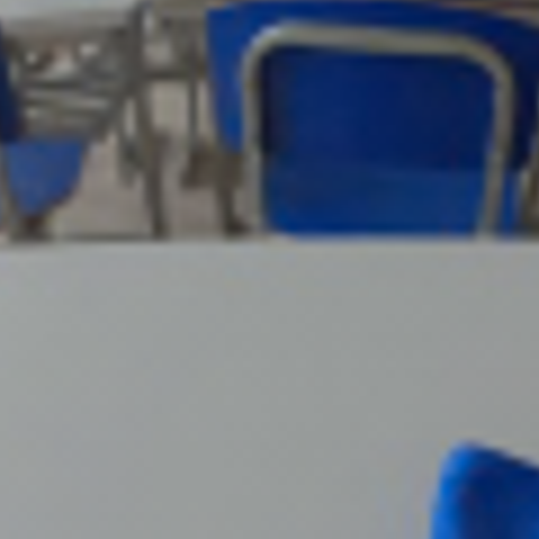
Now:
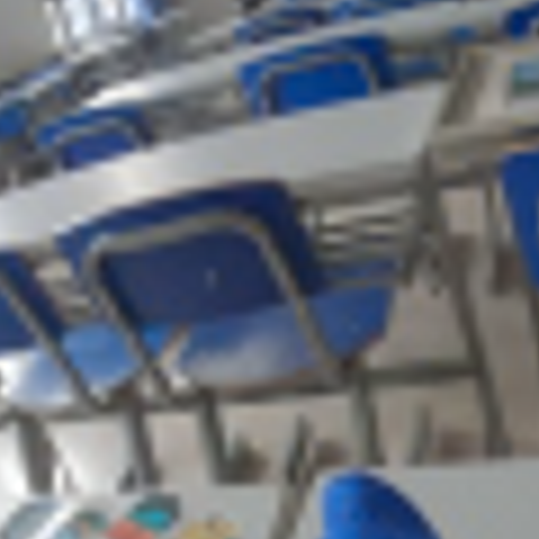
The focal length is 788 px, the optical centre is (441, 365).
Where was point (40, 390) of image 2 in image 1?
out of view
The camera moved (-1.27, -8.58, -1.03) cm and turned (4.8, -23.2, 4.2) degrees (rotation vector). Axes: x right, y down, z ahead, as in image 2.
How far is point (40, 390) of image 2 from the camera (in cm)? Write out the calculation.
In image 1: out of view, so can't triangulate
Estimated depth ≈ 143.1 cm
